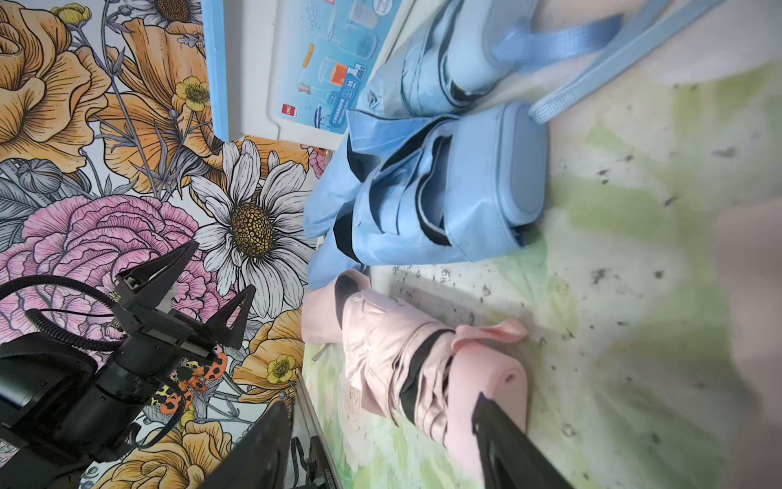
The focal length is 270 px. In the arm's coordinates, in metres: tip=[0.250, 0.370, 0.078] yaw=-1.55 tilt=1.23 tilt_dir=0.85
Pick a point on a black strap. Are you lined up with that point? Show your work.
Black strap: at (412, 382)
Where the gripper would land if lowered straight down: (511, 394)
Error right in the image ≈ -0.033 m
Error up in the image ≈ 0.002 m
Image right, in the arm's axes = (cos(yaw), sin(yaw)) = (cos(-1.55), sin(-1.55)) = (0.021, -1.000)
Image up, in the arm's axes = (-sin(yaw), cos(yaw)) = (1.000, 0.021)
Move = error right × image right + error up × image up = -0.033 × (0.021, -1.000) + 0.002 × (1.000, 0.021) = (0.001, 0.033) m
New position = tip + move = (0.250, 0.370) + (0.001, 0.033) = (0.251, 0.403) m
Distance to move = √(0.001² + 0.033²) = 0.033 m
Lined up (within 0.02 m)? 0.033 ≥ 0.02, so no
